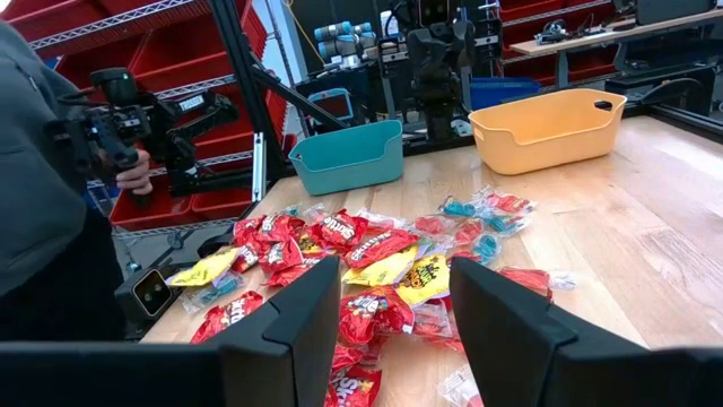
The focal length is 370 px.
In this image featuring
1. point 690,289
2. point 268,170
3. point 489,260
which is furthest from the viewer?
point 268,170

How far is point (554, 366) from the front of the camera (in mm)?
59

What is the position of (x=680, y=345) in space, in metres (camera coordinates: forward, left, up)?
(0.251, -0.222, -0.096)

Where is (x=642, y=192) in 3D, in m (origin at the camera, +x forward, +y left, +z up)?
(0.434, -0.337, 0.016)

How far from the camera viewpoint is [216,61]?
1.303m

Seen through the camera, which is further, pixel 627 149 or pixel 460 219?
pixel 627 149

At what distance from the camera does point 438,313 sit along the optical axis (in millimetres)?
314

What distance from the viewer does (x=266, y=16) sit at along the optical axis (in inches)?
72.49

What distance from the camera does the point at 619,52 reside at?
2.705 m

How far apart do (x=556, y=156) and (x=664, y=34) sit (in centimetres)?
308.1

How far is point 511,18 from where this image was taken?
2.850m

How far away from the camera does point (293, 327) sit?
0.063m

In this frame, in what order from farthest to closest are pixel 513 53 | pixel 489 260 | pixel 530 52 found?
pixel 513 53 > pixel 530 52 > pixel 489 260

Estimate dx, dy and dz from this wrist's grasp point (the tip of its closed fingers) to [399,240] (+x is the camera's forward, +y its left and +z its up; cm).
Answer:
(31.7, -3.3, -2.1)

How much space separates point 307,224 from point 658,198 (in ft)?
1.455

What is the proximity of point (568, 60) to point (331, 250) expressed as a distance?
10.490ft

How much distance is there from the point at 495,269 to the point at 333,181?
341 millimetres

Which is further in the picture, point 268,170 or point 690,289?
point 268,170

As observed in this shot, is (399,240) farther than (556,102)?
No

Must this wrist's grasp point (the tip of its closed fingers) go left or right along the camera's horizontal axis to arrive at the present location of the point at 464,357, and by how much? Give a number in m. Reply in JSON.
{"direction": "right", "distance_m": 0.069}

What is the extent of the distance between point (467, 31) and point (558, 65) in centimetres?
276.0

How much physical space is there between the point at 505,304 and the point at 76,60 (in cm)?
199.2

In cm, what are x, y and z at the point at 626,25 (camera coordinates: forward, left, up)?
(257.6, -188.8, 128.9)

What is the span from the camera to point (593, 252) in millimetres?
358

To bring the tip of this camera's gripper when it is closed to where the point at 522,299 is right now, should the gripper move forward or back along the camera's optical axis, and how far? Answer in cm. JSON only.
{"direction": "back", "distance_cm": 3.2}

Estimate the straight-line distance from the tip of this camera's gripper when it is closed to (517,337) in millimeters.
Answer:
45

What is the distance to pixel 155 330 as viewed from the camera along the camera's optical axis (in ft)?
1.319
